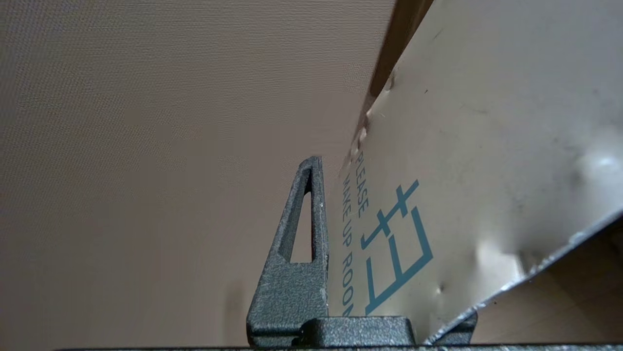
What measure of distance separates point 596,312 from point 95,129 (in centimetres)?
152.8

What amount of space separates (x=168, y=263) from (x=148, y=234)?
0.198ft

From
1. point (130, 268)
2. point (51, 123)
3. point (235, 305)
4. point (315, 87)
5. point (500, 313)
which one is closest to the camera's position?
point (51, 123)

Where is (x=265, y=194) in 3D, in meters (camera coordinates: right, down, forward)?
(-0.048, 0.014, 0.322)

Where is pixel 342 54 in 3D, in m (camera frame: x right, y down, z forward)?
(0.022, -0.094, 0.237)

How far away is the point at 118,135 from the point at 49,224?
102 millimetres

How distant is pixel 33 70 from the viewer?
0.17 m

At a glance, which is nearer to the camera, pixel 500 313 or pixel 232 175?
pixel 232 175

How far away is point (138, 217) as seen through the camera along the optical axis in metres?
0.28

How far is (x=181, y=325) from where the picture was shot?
46.8 cm

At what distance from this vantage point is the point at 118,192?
247mm

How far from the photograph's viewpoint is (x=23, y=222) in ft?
0.77

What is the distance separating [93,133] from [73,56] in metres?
0.05

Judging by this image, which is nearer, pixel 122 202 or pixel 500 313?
pixel 122 202

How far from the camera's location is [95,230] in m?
0.27

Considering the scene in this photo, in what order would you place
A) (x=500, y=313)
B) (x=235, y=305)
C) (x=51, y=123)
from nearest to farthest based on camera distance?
(x=51, y=123), (x=235, y=305), (x=500, y=313)

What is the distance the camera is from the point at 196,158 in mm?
254

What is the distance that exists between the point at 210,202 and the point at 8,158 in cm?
14.4

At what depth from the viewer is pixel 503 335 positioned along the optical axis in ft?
3.30

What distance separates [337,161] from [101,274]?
261 mm

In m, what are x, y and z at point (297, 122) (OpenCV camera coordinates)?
(-0.013, -0.049, 0.269)

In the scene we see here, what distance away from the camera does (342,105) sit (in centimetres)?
27.4

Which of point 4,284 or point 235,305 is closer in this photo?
point 4,284
